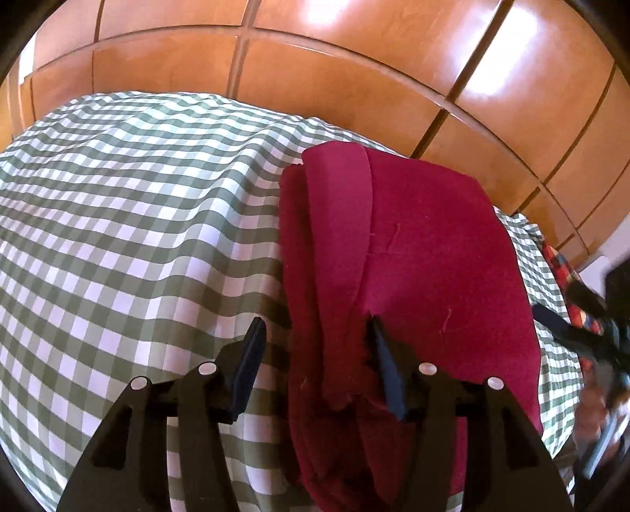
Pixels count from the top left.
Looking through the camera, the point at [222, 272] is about 154 mm away.
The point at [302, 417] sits 98 mm from the camera.
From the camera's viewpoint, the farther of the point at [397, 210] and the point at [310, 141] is the point at [310, 141].
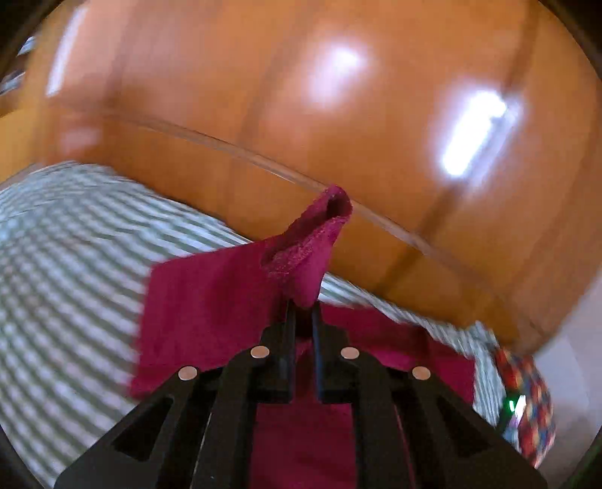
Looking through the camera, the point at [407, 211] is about 398 mm away.
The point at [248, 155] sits 370 mm from the camera.
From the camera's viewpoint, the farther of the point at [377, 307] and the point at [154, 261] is the point at [377, 307].
